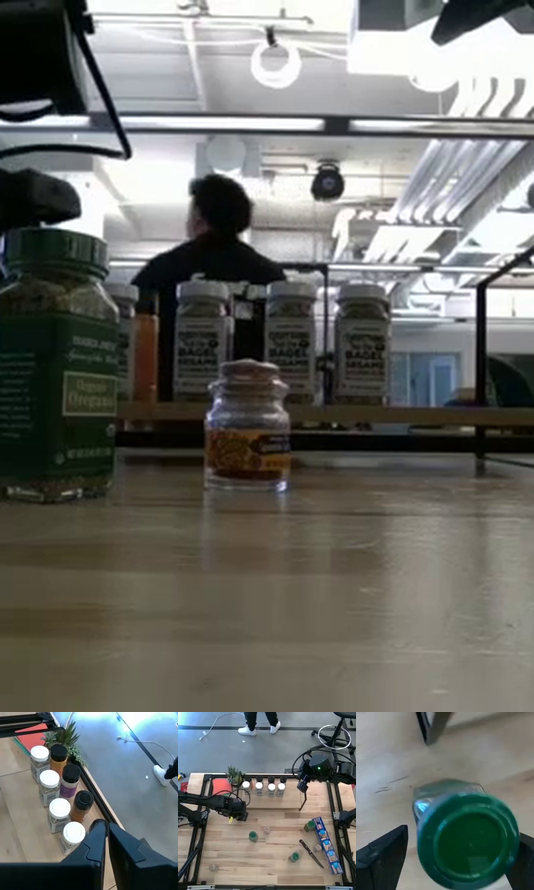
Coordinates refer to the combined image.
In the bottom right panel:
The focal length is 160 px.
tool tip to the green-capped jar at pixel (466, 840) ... 4 cm
